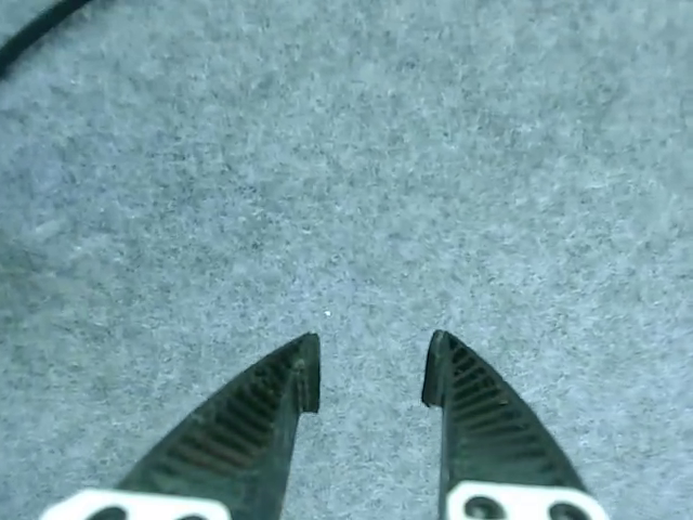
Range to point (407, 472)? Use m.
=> Somewhere near 0.211 m.
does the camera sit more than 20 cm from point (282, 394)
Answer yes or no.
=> No.
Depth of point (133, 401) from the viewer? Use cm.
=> I'd estimate 18.9 cm.
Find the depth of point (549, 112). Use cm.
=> About 18.6 cm.
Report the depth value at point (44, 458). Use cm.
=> Looks like 18.7 cm.
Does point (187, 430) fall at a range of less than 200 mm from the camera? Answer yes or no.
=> Yes.
